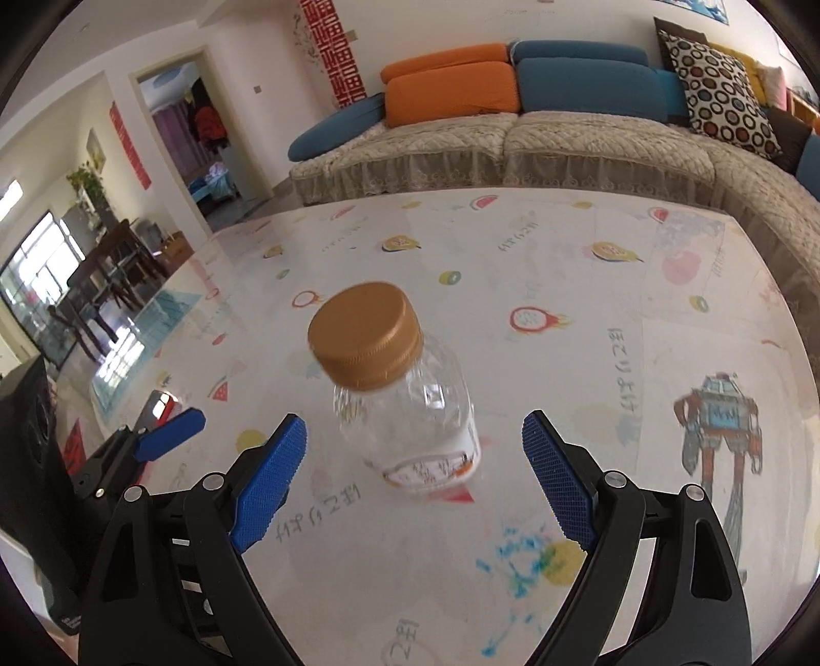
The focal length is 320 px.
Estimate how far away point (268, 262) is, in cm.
53.1
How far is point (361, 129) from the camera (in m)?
1.395
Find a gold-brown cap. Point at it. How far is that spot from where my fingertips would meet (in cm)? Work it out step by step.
Where the fingertips would meet: at (416, 421), depth: about 12.9 cm
Gold-brown cap: at (365, 333), depth: about 10.2 cm
Forward = object depth - fingertip depth = 10.2 - 12.9 = -2.7 cm
Right of the fingertips: about -1.7 cm
Down from the fingertips: about -3.7 cm
Straight-line distance = sqrt(forward^2 + right^2 + down^2) = sqrt((-2.7)^2 + (-1.7)^2 + (-3.7)^2) = 4.9 cm
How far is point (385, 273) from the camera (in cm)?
38.9
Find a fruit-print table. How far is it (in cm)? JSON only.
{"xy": [564, 359], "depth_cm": 23.9}
